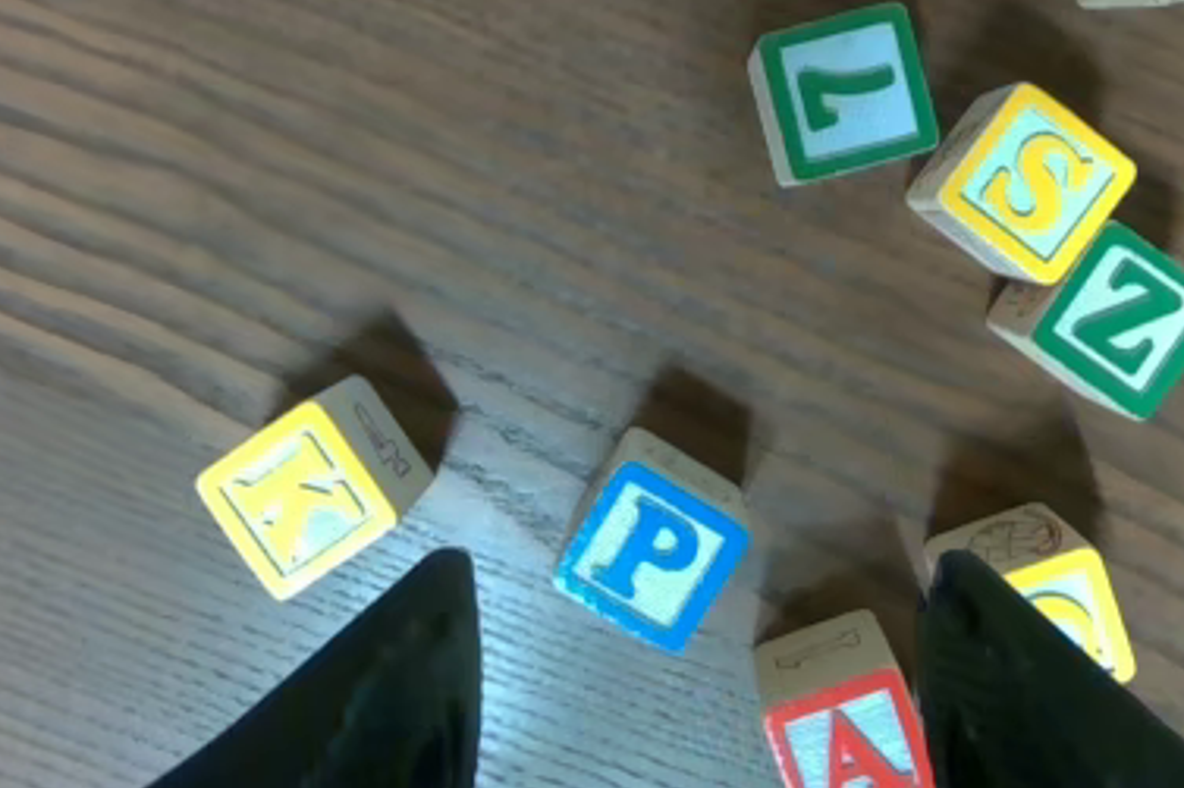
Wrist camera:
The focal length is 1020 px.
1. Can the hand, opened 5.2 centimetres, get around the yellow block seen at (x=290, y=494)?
yes
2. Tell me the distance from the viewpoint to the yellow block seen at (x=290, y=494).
The depth is 19.9 centimetres.
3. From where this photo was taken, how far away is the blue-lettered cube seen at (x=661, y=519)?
I'd estimate 20.0 centimetres.
